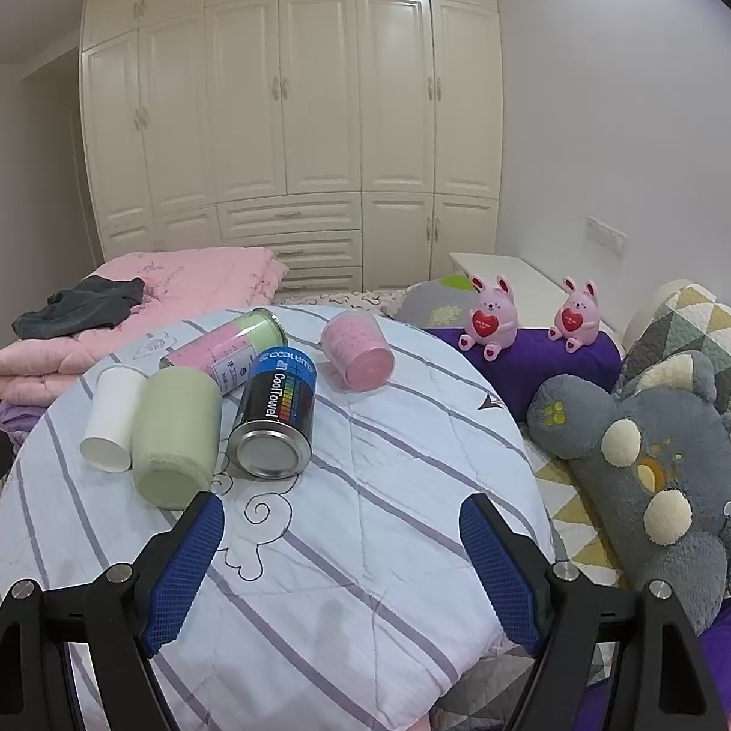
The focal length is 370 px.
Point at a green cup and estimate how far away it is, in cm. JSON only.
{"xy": [176, 436], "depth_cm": 25.1}
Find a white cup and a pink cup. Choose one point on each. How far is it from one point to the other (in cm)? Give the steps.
White cup: pixel (113, 418), depth: about 28.4 cm
Pink cup: pixel (357, 349), depth: about 35.6 cm
Gap across the image: about 22.7 cm
Depth gap = 35.6 - 28.4 = 7.2 cm
Straight-line distance = sqrt(gap across the image^2 + depth gap^2) = sqrt(22.7^2 + 7.2^2) = 23.8 cm
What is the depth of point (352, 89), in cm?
137.2
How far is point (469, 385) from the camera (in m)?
0.38
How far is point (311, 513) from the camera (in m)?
0.26
